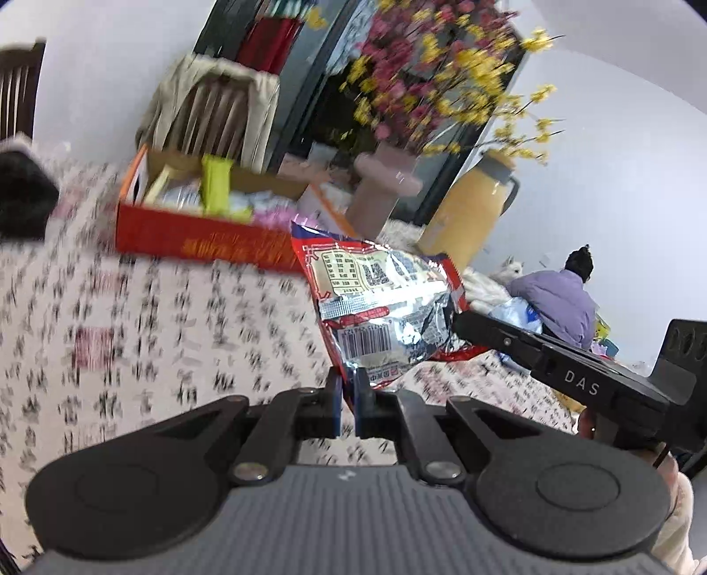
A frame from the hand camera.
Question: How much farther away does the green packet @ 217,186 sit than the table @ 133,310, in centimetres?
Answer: The front-to-back separation from the table @ 133,310 back to the green packet @ 217,186 is 18.5 cm.

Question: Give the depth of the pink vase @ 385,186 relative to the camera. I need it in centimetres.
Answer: In camera coordinates, the pink vase @ 385,186 has a depth of 61.3 cm.

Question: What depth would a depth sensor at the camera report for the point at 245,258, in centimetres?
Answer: The point at 245,258 is at a depth of 39.7 cm.

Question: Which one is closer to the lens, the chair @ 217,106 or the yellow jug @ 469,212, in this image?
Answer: Of the chair @ 217,106 and the yellow jug @ 469,212, the one in front from the camera's view is the yellow jug.

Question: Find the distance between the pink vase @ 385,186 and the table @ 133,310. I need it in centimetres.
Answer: The distance of the pink vase @ 385,186 from the table @ 133,310 is about 49.4 cm.

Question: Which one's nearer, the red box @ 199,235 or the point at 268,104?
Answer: Measured from the camera, the closer of the red box @ 199,235 and the point at 268,104 is the red box @ 199,235.

